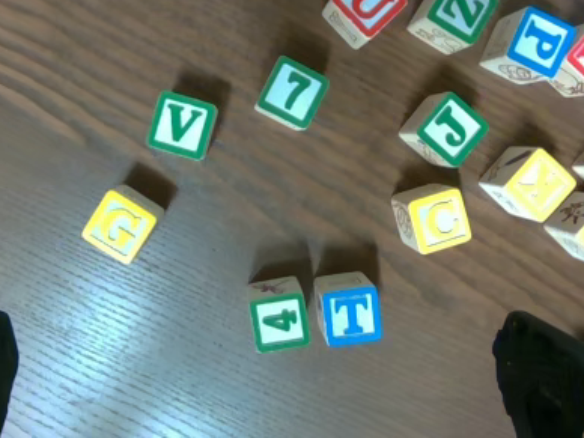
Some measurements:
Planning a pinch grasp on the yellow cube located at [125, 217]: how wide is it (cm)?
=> 3.0 centimeters.
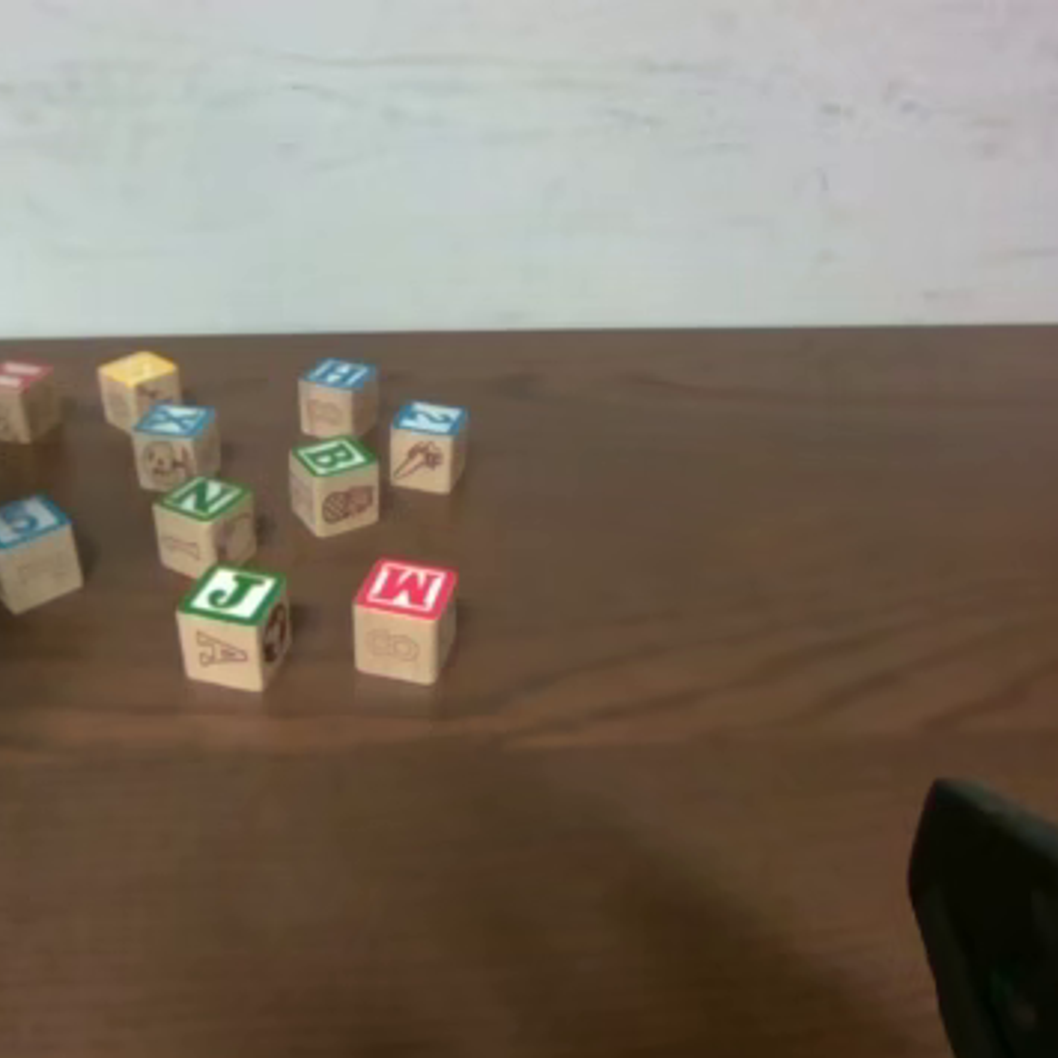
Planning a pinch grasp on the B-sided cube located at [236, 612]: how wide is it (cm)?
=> 4.1 centimeters.
